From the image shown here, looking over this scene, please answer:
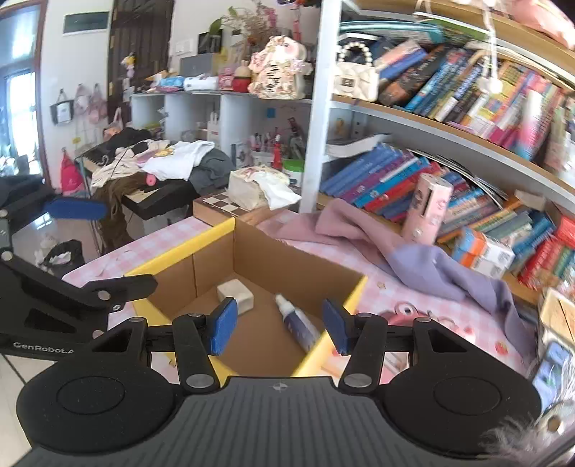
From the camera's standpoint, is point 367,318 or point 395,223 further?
point 395,223

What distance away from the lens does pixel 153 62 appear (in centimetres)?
134.7

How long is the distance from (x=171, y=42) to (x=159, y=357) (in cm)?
165.2

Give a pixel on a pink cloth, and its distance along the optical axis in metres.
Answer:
[388,248], 0.515 metres

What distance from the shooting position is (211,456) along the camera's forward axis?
0.113ft

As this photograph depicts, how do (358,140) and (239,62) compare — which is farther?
(239,62)

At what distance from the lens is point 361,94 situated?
20.66 inches

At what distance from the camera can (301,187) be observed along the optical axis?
764mm

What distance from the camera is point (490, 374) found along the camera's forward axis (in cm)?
4.7

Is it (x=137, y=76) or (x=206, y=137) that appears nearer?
(x=206, y=137)

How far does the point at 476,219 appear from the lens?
1.708ft

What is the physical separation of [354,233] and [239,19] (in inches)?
31.42

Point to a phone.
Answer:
[550, 363]

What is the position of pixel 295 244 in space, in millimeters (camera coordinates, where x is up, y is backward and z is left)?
(-13, -606, -38)

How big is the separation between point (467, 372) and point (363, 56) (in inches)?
25.97

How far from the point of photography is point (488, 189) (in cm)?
48.2

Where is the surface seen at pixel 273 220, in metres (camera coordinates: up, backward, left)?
(0.047, -0.677, 0.011)

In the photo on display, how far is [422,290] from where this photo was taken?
1.598 feet

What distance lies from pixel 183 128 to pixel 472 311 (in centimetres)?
131.7
